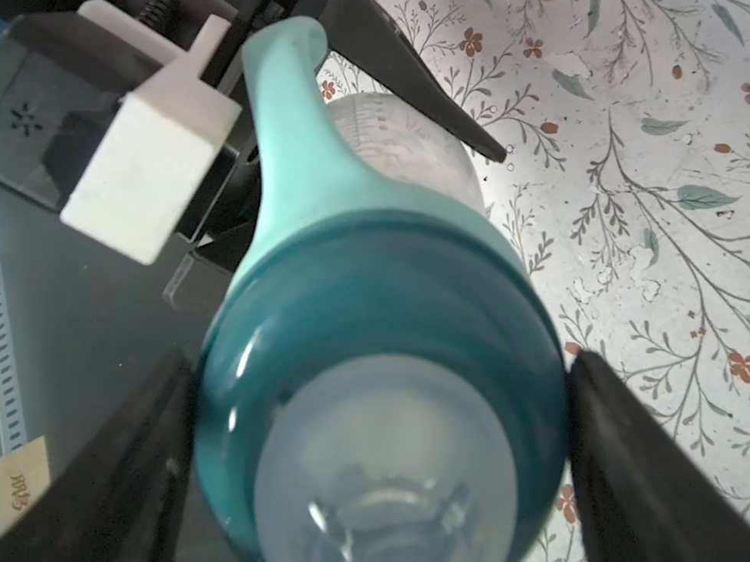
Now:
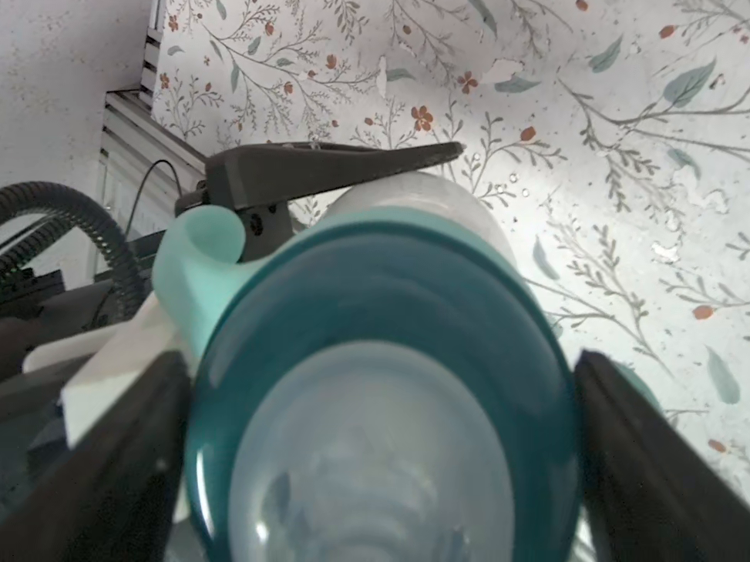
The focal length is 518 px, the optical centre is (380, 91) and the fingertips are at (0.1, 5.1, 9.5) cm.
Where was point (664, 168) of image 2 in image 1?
[632, 237]
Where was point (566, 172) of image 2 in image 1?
[555, 179]
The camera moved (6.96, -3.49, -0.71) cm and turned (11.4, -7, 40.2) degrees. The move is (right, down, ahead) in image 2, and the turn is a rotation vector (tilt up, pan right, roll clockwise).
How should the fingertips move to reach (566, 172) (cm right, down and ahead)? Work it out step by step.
In image 1: (555, 179)
Lens distortion: small
Corrected for the turn = (555, 179) rotated by (-11.4, 7, -40.2) degrees = (684, 118)
Shift in x = 684 - 566 = 118 px
Pixels from centre = 684 - 380 = 304 px
Depth = (focal length * move right - pixels from centre * move ahead) / shift = (518 * 6.96 - 304 * (-0.71)) / 118 = (3605.28 - (-215.84)) / 118 = 3821.12 / 118 = 32.4 cm
Right of the camera ~ 11.7 cm
Down from the camera ~ 4.8 cm
Offset = (right, down, depth) - fingertips = (11.7, 4.8, 32.4) - (0.1, 5.1, 9.5) = (11.6, -0.3, 22.9) cm
Between the fingers? no
